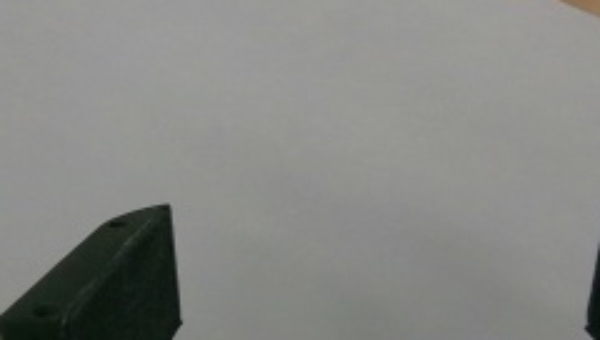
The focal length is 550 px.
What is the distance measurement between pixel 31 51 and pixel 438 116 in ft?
0.55

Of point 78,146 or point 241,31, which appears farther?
point 241,31

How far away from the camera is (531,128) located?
24.1 cm

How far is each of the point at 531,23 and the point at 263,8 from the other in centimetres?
15.2

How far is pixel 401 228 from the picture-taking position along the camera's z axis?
0.19m

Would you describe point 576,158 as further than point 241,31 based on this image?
No

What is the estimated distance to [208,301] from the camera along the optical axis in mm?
162

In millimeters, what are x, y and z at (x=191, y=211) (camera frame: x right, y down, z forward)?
(-36, 14, 183)

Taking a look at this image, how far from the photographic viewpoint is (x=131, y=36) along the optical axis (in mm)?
240

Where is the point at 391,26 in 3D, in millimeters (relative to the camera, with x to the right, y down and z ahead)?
(47, -73, 278)

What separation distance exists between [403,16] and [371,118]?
0.285ft

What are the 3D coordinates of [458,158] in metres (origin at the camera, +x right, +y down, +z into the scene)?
(0.065, -0.005, 0.220)

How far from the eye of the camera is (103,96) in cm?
21.3

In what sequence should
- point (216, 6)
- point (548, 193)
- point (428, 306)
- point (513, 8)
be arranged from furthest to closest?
1. point (513, 8)
2. point (216, 6)
3. point (548, 193)
4. point (428, 306)

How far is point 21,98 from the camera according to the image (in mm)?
206

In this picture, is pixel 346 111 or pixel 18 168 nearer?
pixel 18 168

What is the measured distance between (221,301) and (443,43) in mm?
181

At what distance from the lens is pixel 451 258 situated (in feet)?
0.61

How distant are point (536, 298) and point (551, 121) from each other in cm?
10.2

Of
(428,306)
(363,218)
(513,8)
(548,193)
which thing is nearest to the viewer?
(428,306)

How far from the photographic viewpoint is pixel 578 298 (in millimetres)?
181

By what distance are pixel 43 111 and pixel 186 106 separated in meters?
0.05

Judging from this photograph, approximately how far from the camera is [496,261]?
18.7 centimetres
